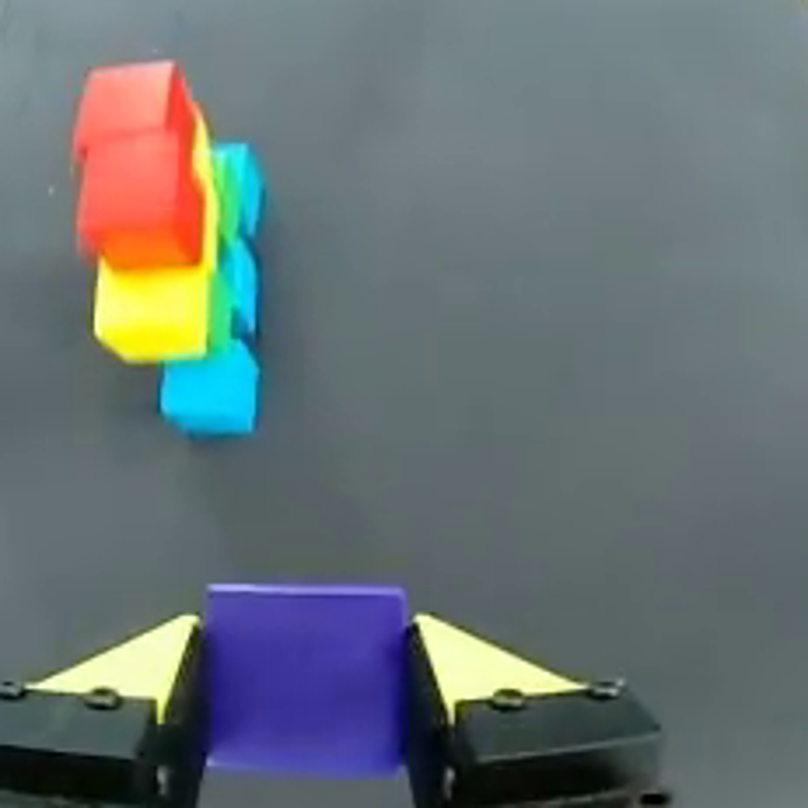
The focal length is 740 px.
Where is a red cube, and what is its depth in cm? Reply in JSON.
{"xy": [141, 211], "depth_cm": 20.4}
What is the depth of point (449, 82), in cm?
34.6
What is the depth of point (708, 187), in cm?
30.6
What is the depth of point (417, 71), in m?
0.350
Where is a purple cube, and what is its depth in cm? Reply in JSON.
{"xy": [306, 655], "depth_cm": 10.0}
